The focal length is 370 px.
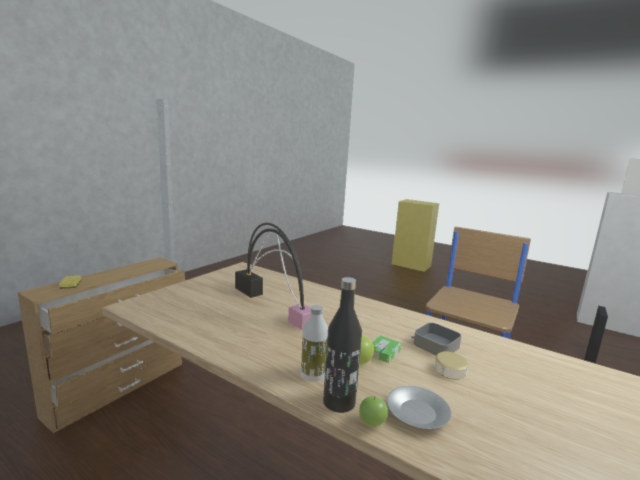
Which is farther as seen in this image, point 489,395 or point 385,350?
point 385,350

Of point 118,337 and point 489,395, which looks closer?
point 489,395

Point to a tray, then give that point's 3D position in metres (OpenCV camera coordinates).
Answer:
(438,336), at (0.378, 0.308, 1.186)

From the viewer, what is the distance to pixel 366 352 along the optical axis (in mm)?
982

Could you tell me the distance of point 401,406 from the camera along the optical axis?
853 millimetres

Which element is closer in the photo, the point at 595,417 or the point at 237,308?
the point at 595,417

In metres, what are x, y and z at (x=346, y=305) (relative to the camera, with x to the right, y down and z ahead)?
(0.056, 0.139, 0.787)

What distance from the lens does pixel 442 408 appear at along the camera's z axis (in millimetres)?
841

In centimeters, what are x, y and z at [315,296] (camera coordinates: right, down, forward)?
(-1.8, 22.1, 145.0)

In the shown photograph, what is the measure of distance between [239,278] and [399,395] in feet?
2.578

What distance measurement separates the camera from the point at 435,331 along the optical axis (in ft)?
3.930

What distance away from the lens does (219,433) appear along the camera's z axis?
168.7 cm

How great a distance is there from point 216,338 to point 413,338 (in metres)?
0.606

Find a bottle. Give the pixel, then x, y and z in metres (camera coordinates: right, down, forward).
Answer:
[314, 346], at (-0.013, 0.260, 0.906)

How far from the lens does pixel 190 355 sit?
1030mm

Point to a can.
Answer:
(451, 365)

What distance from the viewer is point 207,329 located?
115.5 centimetres

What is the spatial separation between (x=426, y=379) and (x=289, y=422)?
3.439 feet

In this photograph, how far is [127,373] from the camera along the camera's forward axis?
1.840 m

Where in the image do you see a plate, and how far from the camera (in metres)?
(419, 407), 0.853 metres
